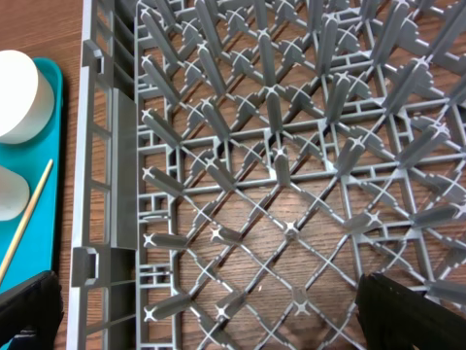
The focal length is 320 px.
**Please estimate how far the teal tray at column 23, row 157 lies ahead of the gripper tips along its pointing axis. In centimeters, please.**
About 30.1 centimeters along the axis.

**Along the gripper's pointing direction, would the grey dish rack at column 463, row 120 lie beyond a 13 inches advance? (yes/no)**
no

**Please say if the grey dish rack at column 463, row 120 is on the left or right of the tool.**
The answer is right.

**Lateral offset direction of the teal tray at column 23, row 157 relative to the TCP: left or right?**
The teal tray at column 23, row 157? left.

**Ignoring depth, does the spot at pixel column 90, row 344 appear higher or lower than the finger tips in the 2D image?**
In the 2D image, the spot at pixel column 90, row 344 appears lower than the finger tips.

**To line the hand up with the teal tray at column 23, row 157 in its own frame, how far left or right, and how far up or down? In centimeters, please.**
The gripper should go 24.1 centimeters to the left and 7.7 centimeters down.

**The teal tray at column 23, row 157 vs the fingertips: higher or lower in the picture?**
The teal tray at column 23, row 157 is higher in the picture.

